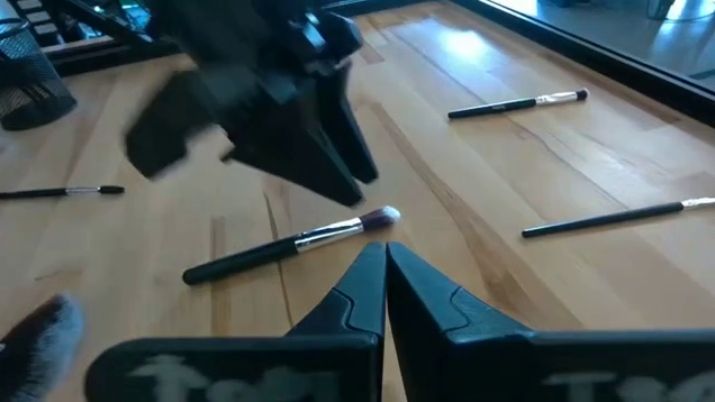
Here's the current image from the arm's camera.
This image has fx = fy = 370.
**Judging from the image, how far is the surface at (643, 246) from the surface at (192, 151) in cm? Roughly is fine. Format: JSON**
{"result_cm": 37}

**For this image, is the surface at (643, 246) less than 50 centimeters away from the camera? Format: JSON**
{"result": true}

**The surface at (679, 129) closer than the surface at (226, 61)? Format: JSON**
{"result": false}

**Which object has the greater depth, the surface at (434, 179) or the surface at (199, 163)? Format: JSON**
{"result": "surface at (199, 163)"}

